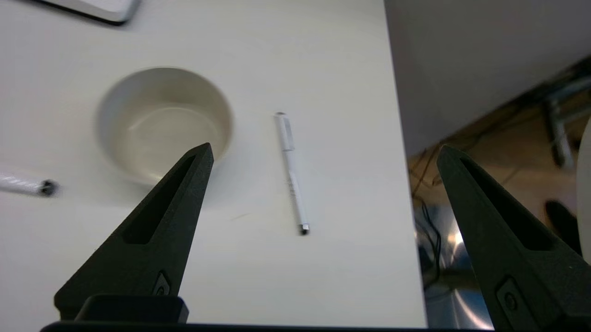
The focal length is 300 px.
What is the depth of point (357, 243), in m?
0.318
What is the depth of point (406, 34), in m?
0.604
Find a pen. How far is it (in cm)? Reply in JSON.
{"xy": [286, 139], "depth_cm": 34.1}
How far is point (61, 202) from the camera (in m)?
0.257
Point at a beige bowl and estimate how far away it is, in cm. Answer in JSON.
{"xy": [165, 113], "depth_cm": 30.6}
